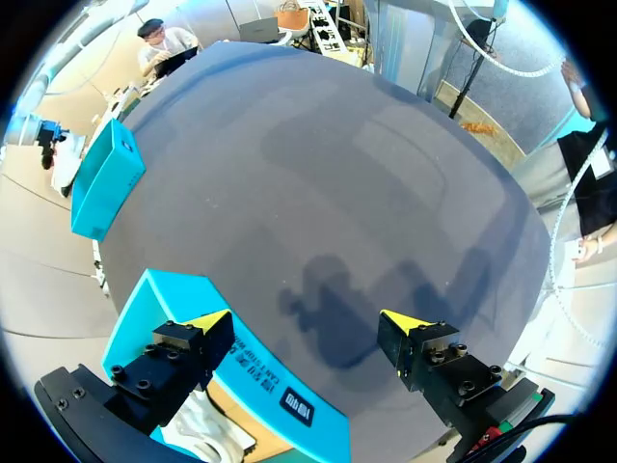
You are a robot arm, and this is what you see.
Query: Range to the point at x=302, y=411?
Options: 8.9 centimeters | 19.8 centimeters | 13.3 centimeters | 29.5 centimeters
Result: 19.8 centimeters
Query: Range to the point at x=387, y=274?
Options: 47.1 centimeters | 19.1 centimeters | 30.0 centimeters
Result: 30.0 centimeters
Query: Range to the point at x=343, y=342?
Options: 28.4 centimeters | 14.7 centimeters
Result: 28.4 centimeters
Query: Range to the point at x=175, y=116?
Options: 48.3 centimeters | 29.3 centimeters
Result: 48.3 centimeters
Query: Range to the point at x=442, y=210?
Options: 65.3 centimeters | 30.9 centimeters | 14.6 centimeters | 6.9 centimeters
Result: 30.9 centimeters
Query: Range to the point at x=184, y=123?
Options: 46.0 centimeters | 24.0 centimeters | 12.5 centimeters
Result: 46.0 centimeters
